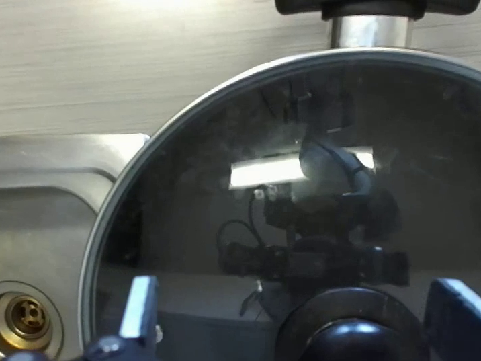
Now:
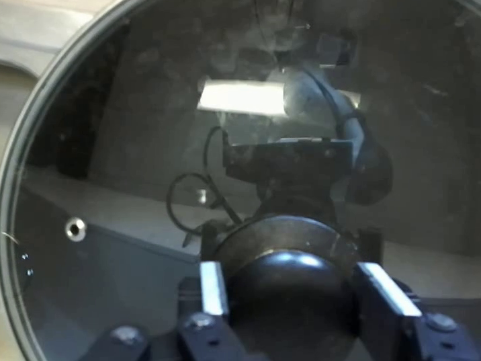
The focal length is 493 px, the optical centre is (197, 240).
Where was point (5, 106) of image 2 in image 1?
[45, 212]
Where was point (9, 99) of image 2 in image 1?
[47, 205]
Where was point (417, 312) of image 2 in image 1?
moved
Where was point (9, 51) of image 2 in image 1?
[48, 178]
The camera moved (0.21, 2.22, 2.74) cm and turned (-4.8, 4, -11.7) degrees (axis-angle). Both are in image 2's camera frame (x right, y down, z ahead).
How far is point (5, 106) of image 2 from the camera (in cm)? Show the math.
Match in image 1: (45, 212)
Lens distortion: small
Corrected for the turn = (45, 212) rotated by (4.8, -4, 11.7) degrees = (18, 134)
Shift in y = 134 - 106 = 28 px
Pixels from centre = 134 - 240 = -106 px
Depth = (focal length * move down - pixels from centre * move ahead) / shift = (493 * 2.22 - (-106) * 2.74) / 28 = (1094.46 - (-290.44)) / 28 = 1384.9 / 28 = 49.5 cm
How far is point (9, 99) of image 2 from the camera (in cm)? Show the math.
Match in image 1: (47, 205)
Lens distortion: small
Corrected for the turn = (47, 205) rotated by (4.8, -4, 11.7) degrees = (22, 128)
Shift in y = 128 - 99 = 29 px
Pixels from centre = 128 - 240 = -112 px
Depth = (focal length * move down - pixels from centre * move ahead) / shift = (493 * 2.22 - (-112) * 2.74) / 29 = (1094.46 - (-306.88)) / 29 = 1401.34 / 29 = 48.3 cm
